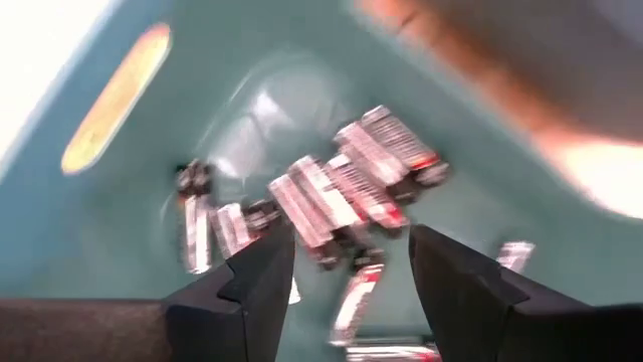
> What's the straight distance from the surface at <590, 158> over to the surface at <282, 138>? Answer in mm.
They're about 161 millimetres apart.
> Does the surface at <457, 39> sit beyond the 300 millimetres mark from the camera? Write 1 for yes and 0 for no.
0
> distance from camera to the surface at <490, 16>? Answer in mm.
I'd estimate 135 millimetres.
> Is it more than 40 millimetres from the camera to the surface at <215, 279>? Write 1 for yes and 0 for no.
1
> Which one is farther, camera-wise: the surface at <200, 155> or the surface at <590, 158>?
That's the surface at <590, 158>.
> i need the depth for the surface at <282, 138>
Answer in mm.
I'd estimate 149 millimetres.
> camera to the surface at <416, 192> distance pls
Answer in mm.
Roughly 149 millimetres.
